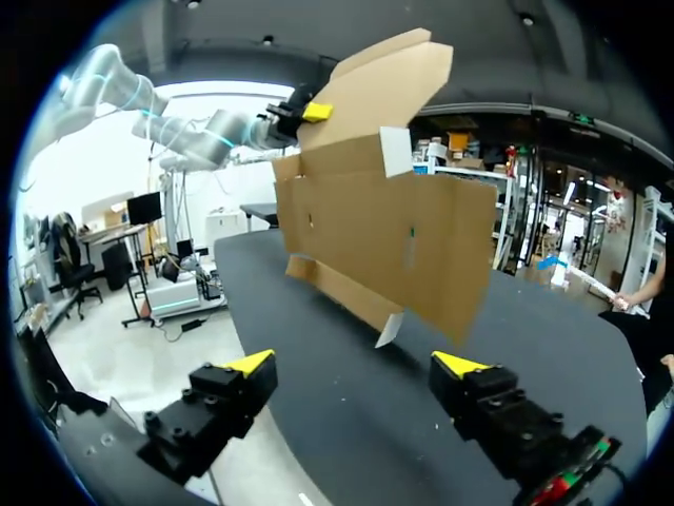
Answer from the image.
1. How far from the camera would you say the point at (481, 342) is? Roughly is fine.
26 cm.
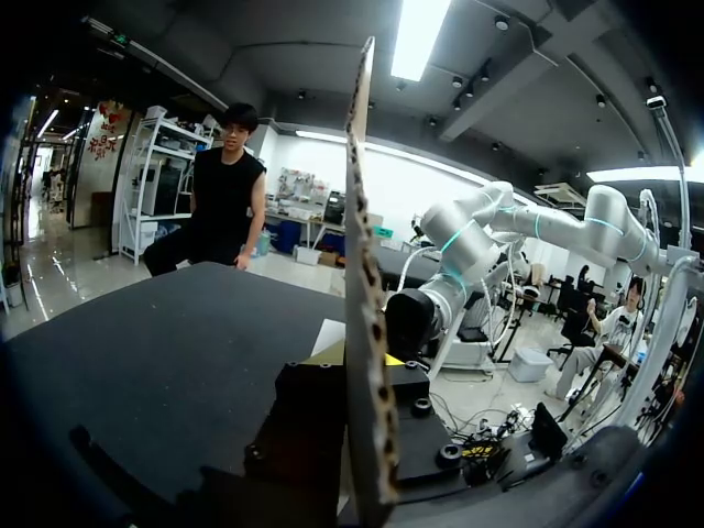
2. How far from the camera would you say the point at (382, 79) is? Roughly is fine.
293 cm.
